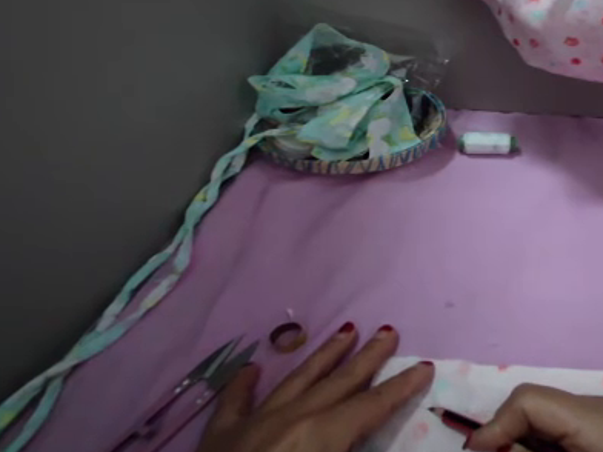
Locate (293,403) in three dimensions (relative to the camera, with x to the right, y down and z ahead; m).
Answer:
(0.001, 0.107, 0.270)

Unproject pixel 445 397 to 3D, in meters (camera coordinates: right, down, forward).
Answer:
(0.077, 0.119, 0.280)

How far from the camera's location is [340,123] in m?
0.394

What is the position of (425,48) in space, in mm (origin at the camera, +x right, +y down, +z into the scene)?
(108, -222, 416)

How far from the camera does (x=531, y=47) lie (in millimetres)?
270

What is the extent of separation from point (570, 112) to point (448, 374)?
36.5 cm

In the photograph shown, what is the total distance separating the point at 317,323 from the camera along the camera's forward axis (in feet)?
1.081

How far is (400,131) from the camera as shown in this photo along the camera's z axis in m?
0.417

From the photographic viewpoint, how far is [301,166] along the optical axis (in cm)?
41.5

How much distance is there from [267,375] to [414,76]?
0.333 meters

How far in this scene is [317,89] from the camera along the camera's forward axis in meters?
0.414

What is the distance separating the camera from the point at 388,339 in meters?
0.302

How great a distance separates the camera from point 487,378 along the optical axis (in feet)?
0.909

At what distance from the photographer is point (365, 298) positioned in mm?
336

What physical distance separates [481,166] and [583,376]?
23.1cm
